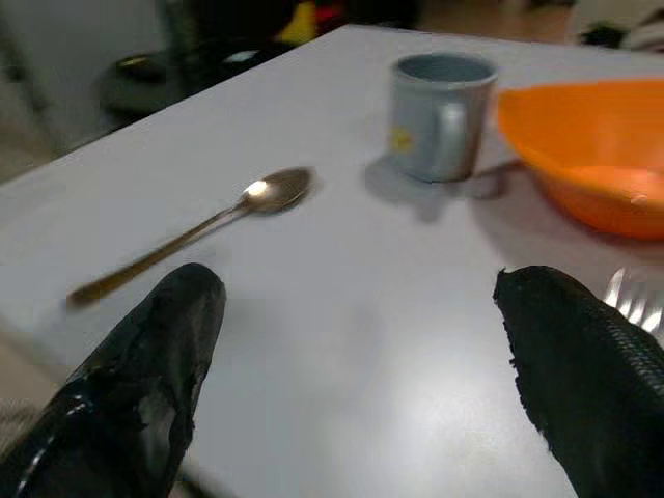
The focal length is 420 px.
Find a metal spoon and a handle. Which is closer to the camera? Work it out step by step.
Metal spoon: pixel (280, 191), depth ≈ 32.6 cm
Handle: pixel (93, 291), depth ≈ 25.7 cm
Comparison: 25.7 < 32.6
Closer to the camera: handle
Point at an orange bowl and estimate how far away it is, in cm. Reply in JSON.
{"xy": [609, 176], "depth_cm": 32.9}
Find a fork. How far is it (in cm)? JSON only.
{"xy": [639, 303], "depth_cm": 23.2}
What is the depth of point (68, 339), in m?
0.232
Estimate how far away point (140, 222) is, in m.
0.310
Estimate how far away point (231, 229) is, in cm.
30.1
